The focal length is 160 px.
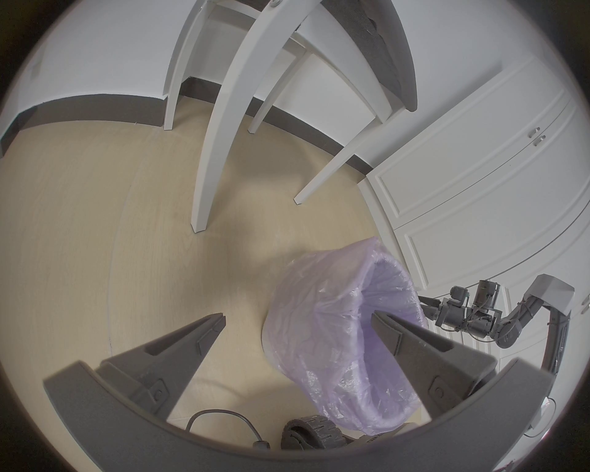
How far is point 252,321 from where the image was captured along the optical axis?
0.295 m

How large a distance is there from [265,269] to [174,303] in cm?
20.4

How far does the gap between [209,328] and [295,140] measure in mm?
892

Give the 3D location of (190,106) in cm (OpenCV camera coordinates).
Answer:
(-40.7, -51.5, 44.5)

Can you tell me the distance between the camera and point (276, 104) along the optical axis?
2.013 ft

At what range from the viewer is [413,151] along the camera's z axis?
67.4 cm

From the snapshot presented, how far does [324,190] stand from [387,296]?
540 mm

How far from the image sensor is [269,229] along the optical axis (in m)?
0.425

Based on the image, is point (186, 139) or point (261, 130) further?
point (261, 130)

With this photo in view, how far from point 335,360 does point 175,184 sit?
1.446 ft

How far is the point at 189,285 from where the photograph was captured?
0.257 m

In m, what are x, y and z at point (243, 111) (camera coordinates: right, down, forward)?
(-0.050, -0.124, 0.129)

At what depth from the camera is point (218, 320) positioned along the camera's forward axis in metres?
0.084

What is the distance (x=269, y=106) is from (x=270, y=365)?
2.584ft

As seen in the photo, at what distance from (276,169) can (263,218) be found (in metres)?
0.236

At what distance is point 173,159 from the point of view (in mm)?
332

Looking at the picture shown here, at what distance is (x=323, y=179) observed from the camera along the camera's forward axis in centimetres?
44.9

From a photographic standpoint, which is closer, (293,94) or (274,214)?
(274,214)

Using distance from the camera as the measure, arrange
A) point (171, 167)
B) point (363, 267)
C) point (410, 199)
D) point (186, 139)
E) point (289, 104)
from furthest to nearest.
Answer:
1. point (410, 199)
2. point (289, 104)
3. point (186, 139)
4. point (171, 167)
5. point (363, 267)

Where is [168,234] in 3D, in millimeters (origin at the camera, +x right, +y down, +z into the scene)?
(-252, -4, 268)

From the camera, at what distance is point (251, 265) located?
349 mm

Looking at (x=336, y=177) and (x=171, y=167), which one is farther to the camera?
(x=336, y=177)

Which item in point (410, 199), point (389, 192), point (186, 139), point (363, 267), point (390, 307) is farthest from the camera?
point (389, 192)
